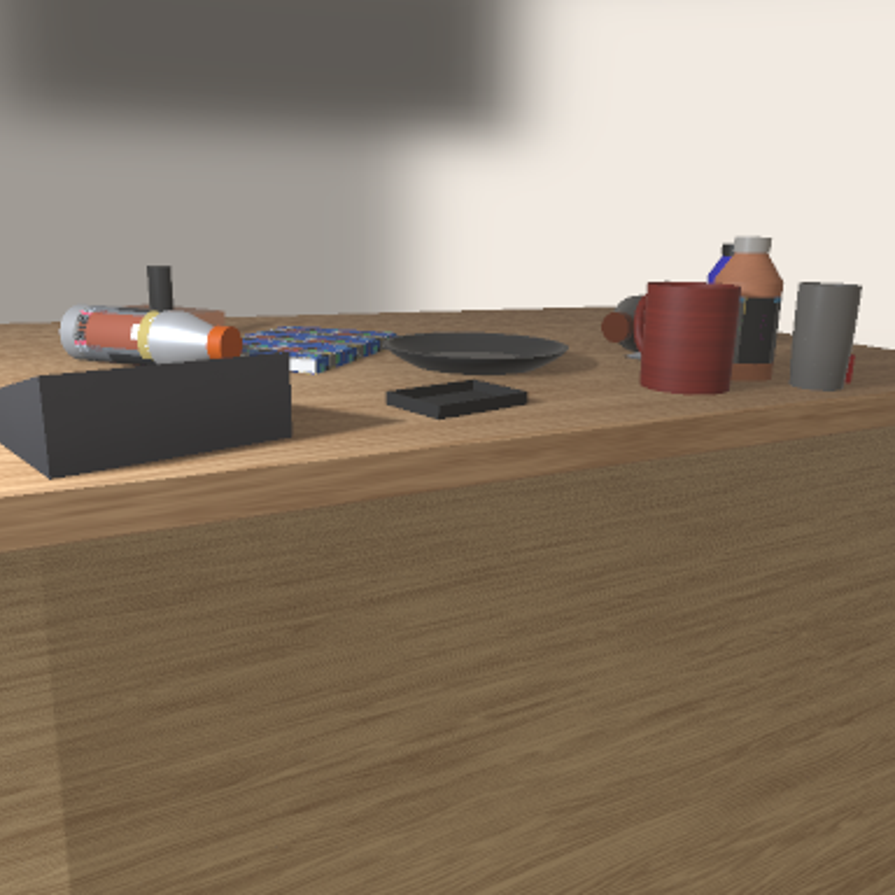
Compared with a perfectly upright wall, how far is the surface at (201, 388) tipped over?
Roughly 0°.
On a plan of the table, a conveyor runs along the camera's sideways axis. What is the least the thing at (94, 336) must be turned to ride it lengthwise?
Roughly 21°.
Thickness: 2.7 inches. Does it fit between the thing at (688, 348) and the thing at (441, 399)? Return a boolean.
True
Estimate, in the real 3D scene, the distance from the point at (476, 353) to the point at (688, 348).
Roughly 9.2 inches.
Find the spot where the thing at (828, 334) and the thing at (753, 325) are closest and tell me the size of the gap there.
Roughly 0.6 inches.
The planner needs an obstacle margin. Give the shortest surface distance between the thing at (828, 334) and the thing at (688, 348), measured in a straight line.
Roughly 2.2 inches.
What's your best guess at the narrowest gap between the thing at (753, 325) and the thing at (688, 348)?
Roughly 0.9 inches.
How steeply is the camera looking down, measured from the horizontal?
Roughly 15°.
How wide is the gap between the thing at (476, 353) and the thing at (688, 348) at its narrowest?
Roughly 2.3 inches.
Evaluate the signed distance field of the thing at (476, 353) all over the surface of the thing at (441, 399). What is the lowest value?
Roughly 1.7 inches.
